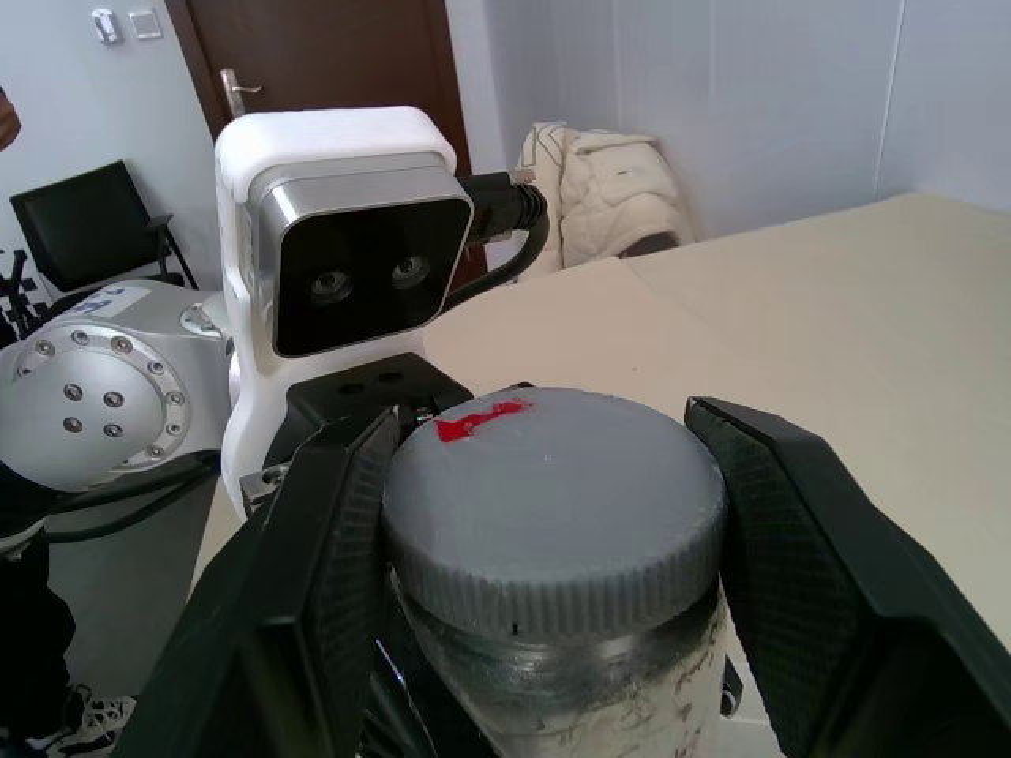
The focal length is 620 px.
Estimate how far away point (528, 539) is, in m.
0.074
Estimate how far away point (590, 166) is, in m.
1.087
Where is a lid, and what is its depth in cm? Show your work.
Pixel: (556, 514)
Opposite edges: (386, 514), (724, 514)
Apparent size = 724 - 386 = 338 px
Actual size: about 4.3 cm
Depth = focal length * actual size / apparent size = 620 * 4.3 / 338 = 7.9 cm
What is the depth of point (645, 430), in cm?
9.4
